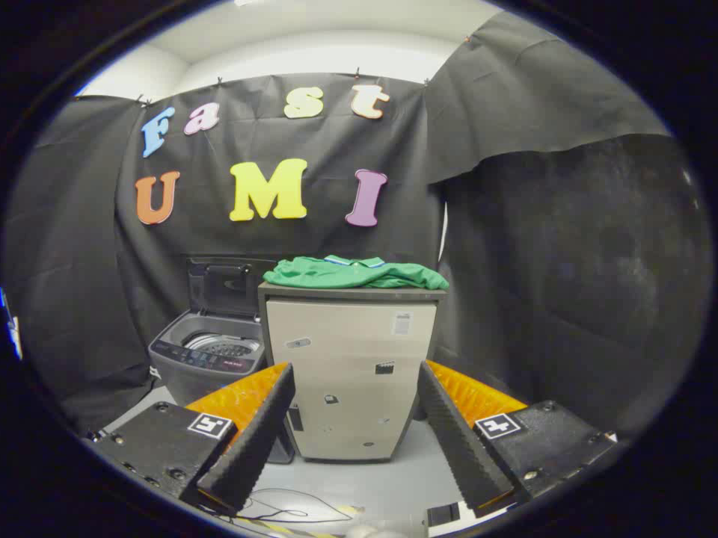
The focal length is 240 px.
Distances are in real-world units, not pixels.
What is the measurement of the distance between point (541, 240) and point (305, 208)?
2.981 feet

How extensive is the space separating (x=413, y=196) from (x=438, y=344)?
2.591 ft

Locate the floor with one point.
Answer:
[354,486]

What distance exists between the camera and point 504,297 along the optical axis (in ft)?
2.10

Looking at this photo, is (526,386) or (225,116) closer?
(526,386)

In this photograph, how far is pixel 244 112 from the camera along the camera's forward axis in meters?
0.84

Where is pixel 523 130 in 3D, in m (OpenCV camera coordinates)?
(0.363, -0.354, 0.342)

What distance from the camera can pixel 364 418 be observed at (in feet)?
1.82

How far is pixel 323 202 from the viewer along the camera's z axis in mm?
1020

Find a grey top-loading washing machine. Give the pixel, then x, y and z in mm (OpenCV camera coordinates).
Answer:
(208,359), at (-364, 248, 457)

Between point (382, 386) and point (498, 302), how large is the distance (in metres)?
0.46

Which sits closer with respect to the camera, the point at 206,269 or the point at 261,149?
the point at 206,269

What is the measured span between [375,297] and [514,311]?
0.45 metres

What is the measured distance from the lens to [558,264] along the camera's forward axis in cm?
41.6

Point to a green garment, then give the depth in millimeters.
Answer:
(355, 273), 525 millimeters

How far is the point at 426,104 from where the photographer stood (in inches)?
35.85

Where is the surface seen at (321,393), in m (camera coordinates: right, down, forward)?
(-0.093, 0.355, 0.519)

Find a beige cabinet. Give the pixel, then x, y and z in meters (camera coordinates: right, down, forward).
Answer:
[351,373], at (-0.019, 0.278, 0.512)

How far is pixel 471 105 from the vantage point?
523mm

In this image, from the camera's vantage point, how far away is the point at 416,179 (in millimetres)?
1009

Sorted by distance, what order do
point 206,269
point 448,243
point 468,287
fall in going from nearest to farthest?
point 206,269
point 468,287
point 448,243
